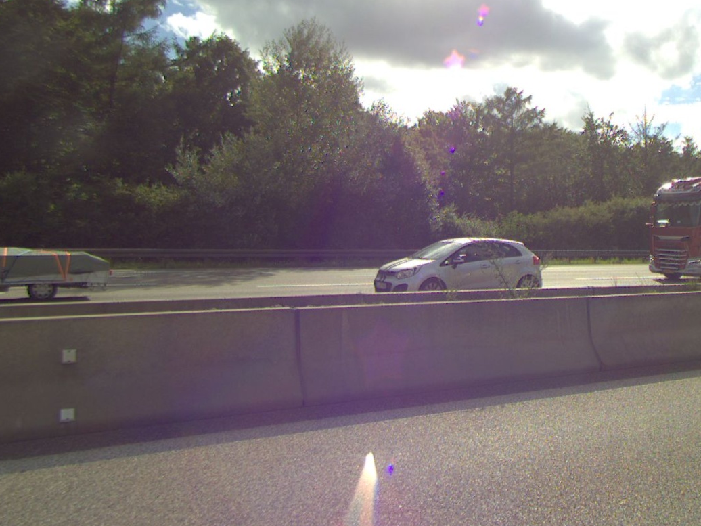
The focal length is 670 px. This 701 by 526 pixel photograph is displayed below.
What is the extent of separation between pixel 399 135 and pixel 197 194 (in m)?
11.7

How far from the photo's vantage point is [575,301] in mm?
7451

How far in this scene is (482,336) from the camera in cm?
689

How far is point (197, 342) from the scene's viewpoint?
18.9 ft

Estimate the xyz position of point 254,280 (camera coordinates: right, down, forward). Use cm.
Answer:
(-264, 46, 1936)

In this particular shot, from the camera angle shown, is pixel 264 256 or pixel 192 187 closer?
pixel 264 256

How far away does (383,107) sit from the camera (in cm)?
3975

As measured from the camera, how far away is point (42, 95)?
3872 centimetres

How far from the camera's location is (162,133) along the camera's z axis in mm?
42343

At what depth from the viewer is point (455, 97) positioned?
7225cm

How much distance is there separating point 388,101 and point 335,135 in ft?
14.3

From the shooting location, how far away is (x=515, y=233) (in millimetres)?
40562

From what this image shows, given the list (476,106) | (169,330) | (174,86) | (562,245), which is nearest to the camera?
(169,330)

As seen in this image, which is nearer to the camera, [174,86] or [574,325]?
[574,325]

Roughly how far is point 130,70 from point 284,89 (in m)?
17.2

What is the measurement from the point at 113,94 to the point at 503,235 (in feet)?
81.3

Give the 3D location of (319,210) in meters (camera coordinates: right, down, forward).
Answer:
(-1.63, -2.75, 36.49)

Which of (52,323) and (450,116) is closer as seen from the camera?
(52,323)

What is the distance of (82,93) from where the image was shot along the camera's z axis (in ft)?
137

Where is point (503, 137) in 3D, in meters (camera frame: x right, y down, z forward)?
(14.29, -11.26, 60.42)

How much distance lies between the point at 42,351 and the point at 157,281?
13.9m

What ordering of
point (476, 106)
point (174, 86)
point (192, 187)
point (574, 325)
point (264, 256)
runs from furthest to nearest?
1. point (476, 106)
2. point (174, 86)
3. point (192, 187)
4. point (264, 256)
5. point (574, 325)

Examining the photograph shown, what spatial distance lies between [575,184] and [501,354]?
65397 mm
